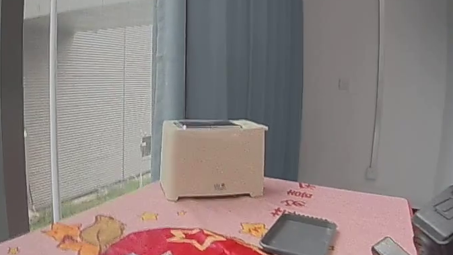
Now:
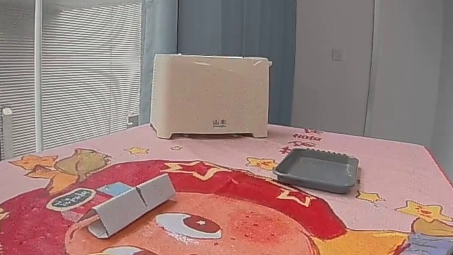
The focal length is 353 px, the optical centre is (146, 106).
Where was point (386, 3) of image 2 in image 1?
[391, 31]
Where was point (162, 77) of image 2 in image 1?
[170, 145]
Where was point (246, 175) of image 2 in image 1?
[237, 243]
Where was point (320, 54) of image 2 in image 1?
[327, 81]
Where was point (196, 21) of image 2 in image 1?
[203, 72]
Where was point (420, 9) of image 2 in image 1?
[424, 35]
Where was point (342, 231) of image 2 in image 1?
out of view
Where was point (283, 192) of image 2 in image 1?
out of view
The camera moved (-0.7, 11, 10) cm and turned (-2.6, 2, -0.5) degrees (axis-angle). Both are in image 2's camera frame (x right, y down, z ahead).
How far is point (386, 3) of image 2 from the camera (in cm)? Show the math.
Same point in image 1: (391, 31)
Lens distortion: too large to triangulate
Depth ≈ 239.8 cm
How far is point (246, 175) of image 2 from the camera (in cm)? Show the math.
Same point in image 1: (237, 243)
Lens distortion: too large to triangulate
Depth ≈ 47.6 cm
